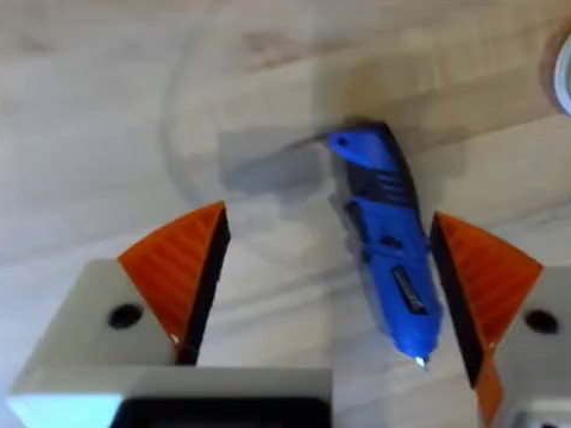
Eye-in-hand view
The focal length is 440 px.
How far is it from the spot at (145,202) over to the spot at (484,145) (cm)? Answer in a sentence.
The real-world distance between the spot at (145,202) and the spot at (484,145) is approximately 27.0 cm.

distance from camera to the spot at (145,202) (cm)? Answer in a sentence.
The picture puts the spot at (145,202) at a depth of 33.5 cm.

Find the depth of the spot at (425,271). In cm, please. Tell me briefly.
The depth of the spot at (425,271) is 32.8 cm.

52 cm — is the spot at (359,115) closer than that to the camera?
Yes.

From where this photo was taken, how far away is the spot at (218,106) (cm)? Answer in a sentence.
From where the picture was taken, the spot at (218,106) is about 31.8 cm away.

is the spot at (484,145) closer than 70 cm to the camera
Yes.

